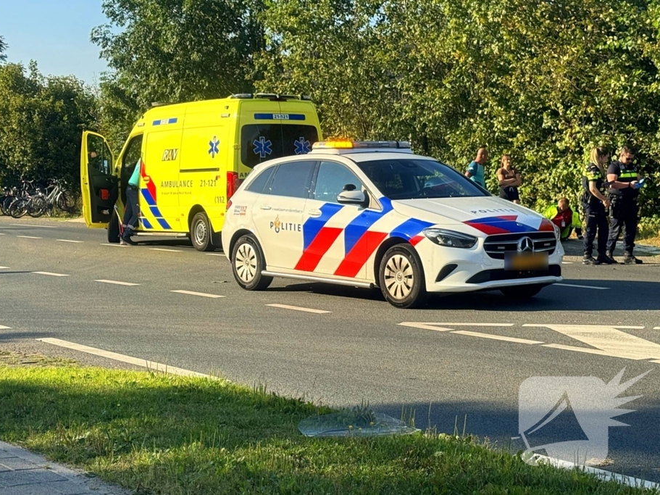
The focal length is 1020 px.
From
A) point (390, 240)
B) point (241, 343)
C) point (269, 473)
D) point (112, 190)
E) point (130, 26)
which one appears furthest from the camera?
point (130, 26)

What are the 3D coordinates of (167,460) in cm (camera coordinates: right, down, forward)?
(-76, 99, 475)

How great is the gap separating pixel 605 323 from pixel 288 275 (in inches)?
160

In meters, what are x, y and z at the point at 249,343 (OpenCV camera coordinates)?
(-0.70, 0.84, 8.93)

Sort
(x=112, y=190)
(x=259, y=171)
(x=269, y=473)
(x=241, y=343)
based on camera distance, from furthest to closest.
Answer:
(x=112, y=190), (x=259, y=171), (x=241, y=343), (x=269, y=473)

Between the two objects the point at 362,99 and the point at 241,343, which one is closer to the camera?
the point at 241,343

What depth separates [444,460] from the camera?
4.73 meters

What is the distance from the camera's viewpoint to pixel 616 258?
1678 centimetres

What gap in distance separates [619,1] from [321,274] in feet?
39.2

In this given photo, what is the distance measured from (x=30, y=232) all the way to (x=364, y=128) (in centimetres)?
900

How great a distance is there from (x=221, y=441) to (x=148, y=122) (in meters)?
16.1

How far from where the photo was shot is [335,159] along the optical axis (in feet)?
39.6

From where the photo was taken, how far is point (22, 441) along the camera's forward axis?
17.4 feet

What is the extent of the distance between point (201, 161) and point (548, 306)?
9.37 metres

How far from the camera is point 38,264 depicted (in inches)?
663

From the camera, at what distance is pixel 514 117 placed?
855 inches

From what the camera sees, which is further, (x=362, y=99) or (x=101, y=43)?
(x=101, y=43)

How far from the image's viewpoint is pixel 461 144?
74.6ft

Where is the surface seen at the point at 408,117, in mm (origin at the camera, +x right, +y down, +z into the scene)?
(1878, -3085, 24346)

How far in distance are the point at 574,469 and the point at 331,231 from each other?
704 cm

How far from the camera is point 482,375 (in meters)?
7.39

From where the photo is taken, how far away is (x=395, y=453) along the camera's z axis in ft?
16.0
